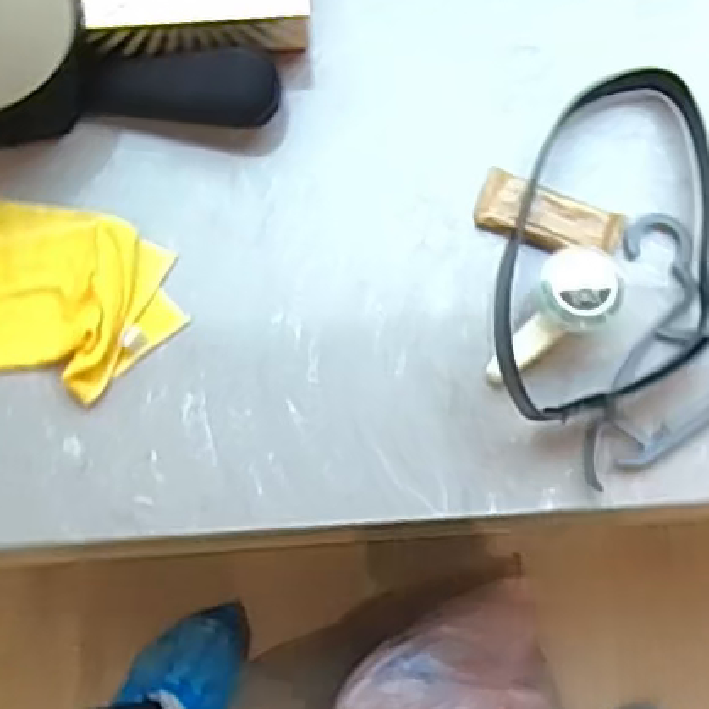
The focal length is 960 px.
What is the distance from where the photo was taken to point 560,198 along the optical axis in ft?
3.00

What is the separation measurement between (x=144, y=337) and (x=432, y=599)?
504 millimetres

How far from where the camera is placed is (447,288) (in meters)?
0.92

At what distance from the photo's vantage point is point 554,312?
0.85 meters

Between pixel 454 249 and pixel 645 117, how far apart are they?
240 millimetres

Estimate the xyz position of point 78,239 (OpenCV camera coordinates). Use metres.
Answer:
(-0.255, -0.107, 0.897)

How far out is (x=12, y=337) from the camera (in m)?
0.91

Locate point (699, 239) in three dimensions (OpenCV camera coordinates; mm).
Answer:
(333, -111, 904)

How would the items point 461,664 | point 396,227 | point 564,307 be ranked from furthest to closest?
point 461,664, point 396,227, point 564,307

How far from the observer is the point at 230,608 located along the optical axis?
117.1cm

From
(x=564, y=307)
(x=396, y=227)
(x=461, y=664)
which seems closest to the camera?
(x=564, y=307)

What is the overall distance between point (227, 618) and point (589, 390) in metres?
0.54

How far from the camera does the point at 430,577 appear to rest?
1.17m

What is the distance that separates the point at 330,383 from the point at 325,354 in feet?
0.09

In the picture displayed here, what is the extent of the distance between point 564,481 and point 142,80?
1.840 ft

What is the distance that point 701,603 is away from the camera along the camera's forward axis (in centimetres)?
117.6

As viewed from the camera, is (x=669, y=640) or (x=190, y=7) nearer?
(x=190, y=7)

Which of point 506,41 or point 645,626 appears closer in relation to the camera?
point 506,41

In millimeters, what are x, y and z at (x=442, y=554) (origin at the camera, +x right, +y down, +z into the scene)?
(105, 235, 1154)

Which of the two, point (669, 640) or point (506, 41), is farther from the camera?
point (669, 640)

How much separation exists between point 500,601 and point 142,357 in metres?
0.55

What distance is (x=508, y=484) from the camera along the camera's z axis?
34.22 inches

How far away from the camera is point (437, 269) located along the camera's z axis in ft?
3.03
